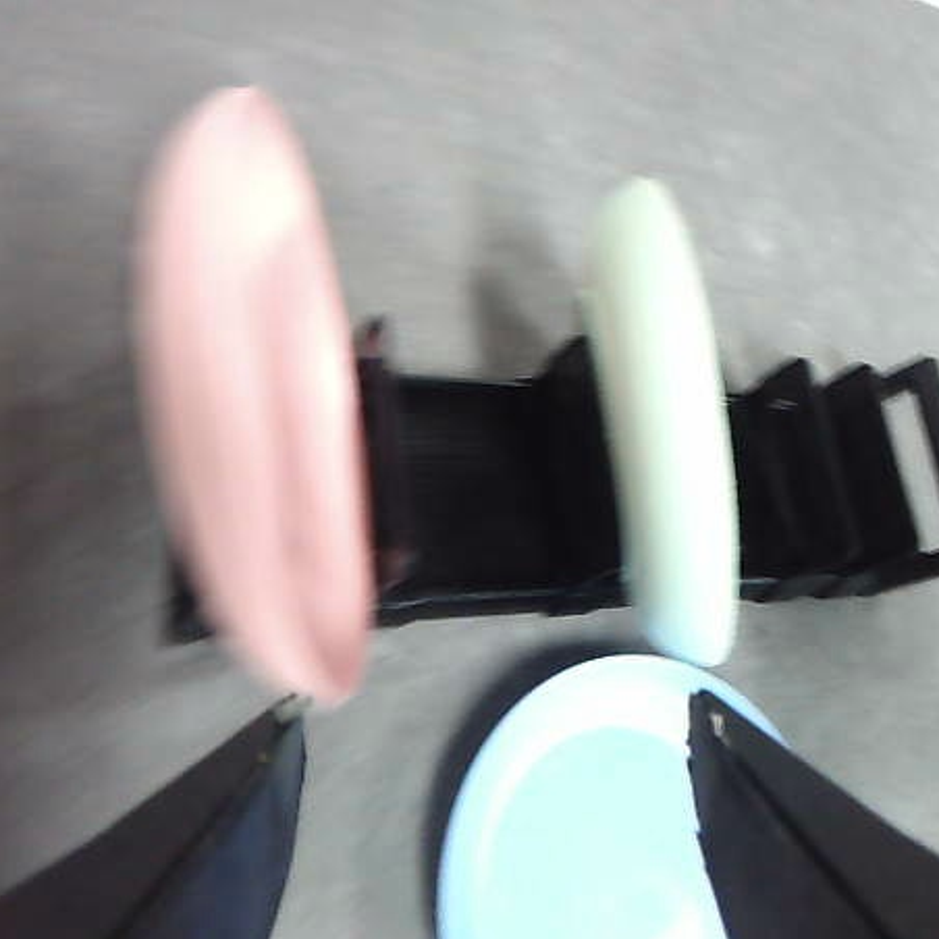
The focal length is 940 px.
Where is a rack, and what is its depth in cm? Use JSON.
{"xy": [464, 487], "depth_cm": 44.4}
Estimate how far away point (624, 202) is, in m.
0.348
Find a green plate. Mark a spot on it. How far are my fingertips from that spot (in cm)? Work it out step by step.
Where the fingertips would meet: pixel (505, 724), depth ≈ 12.3 cm
Green plate: pixel (667, 404), depth ≈ 31.0 cm
Forward = object depth − fingertip depth = 31.0 − 12.3 = 18.7 cm
Right of the fingertips ≈ 5.5 cm
Down from the fingertips ≈ -6.1 cm
Distance = √(forward² + right² + down²) = √(18.7² + 5.5² + (-6.1)²) = 20.4 cm
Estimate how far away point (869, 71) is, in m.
0.730
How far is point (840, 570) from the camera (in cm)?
50.5
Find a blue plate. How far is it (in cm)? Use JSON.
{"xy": [586, 832], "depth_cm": 41.8}
